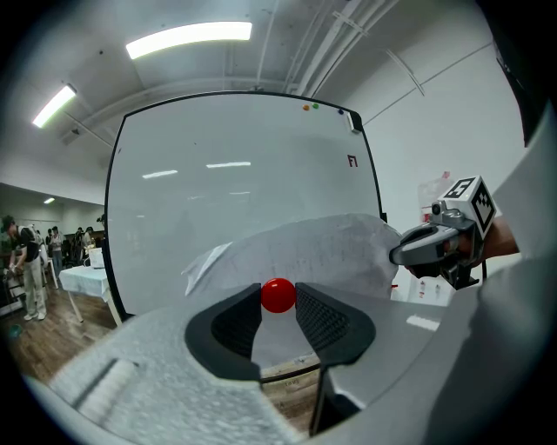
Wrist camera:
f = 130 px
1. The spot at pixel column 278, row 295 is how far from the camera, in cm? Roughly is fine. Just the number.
10
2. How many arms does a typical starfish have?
Usually five.
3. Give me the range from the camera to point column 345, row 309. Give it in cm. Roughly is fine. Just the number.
5
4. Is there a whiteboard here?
Yes, a large one.
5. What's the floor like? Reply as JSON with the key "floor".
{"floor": "brown, wood-look"}
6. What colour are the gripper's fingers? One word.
Black
